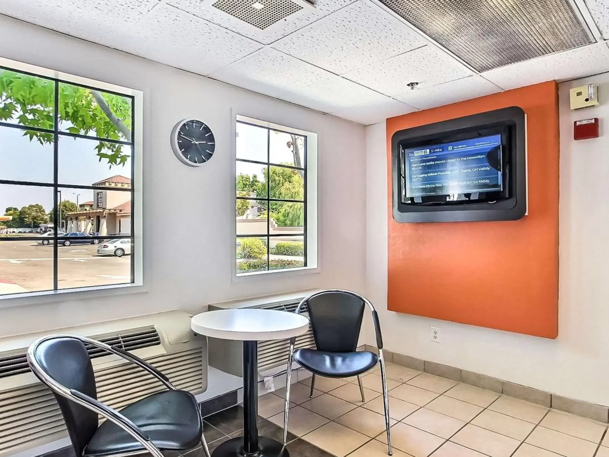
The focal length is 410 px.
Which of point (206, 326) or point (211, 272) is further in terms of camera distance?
point (211, 272)

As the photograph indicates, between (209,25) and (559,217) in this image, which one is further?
(559,217)

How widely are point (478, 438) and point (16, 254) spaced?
3.22m

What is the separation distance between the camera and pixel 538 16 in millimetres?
2333

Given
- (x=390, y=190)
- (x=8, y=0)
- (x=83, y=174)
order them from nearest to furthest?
(x=8, y=0) < (x=83, y=174) < (x=390, y=190)

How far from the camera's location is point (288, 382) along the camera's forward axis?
2728 mm

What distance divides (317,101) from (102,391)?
2816 mm

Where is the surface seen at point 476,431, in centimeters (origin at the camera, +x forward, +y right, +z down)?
(288, 117, 140)

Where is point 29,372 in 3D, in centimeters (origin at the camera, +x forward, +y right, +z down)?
(182, -134, 70)

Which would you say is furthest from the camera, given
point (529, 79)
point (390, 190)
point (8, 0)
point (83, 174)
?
point (390, 190)

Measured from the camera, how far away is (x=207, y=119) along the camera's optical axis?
118 inches

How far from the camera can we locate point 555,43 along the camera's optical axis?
105 inches

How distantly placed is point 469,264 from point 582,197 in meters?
0.94

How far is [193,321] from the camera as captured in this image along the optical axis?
2.28 metres

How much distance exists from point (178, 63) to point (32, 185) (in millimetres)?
1236

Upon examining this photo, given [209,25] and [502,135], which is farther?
[502,135]

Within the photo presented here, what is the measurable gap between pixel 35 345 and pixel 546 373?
11.8 feet

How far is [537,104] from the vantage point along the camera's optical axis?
3.39 metres

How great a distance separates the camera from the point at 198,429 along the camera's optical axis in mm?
1755

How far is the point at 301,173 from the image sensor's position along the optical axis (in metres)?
3.98

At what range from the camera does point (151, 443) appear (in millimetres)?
1543

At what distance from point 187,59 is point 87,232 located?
1.32 m

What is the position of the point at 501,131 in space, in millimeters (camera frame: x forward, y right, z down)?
(3442, 1532, -756)
